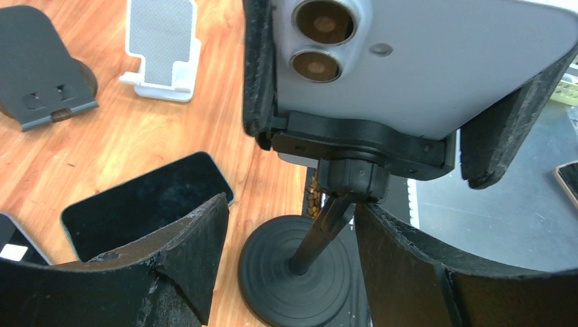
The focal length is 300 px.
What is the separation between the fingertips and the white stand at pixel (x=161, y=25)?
about 26.0 centimeters
